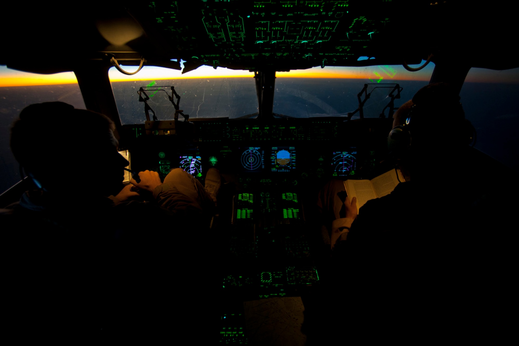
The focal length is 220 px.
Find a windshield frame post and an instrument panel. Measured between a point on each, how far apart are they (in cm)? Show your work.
Windshield frame post: at (265, 92), depth ≈ 190.3 cm
Instrument panel: at (265, 149), depth ≈ 158.7 cm
Offset in the image plane ≈ 52.0 cm
Depth offset = 190.3 - 158.7 = 31.6 cm
Straight-line distance = sqrt(offset in the image plane^2 + depth offset^2) = sqrt(52.0^2 + 31.6^2) = 60.8 cm
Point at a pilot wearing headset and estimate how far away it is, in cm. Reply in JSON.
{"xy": [411, 228], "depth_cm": 67.7}
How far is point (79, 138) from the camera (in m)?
0.654
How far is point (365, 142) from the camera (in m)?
1.590
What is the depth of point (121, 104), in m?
1.966
